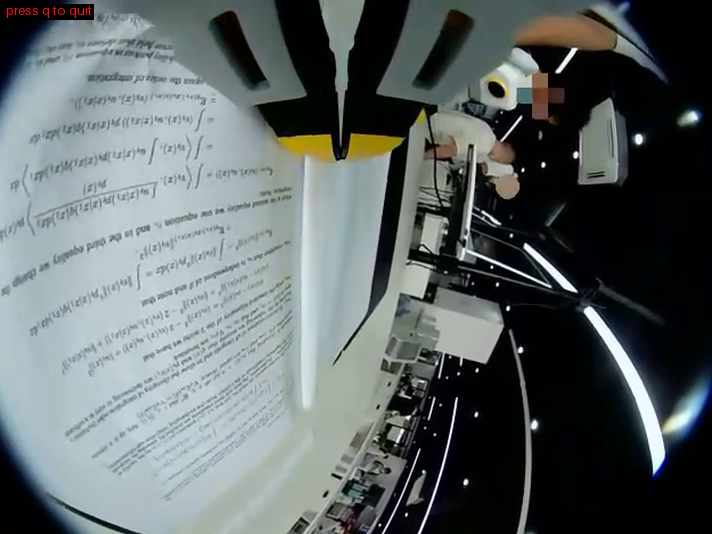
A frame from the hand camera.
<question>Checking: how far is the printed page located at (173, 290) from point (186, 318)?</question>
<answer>~0.5 in</answer>
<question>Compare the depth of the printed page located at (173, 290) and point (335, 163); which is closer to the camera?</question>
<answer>The printed page located at (173, 290)</answer>
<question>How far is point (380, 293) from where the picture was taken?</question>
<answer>~15.7 in</answer>
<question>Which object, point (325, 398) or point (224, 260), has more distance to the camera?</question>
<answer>Point (325, 398)</answer>
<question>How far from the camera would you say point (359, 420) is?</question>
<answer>~28.8 in</answer>
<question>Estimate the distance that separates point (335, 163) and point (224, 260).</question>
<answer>~3.7 in</answer>
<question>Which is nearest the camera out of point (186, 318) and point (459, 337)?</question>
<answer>Point (186, 318)</answer>
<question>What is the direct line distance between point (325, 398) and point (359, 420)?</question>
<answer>~23.1 in</answer>
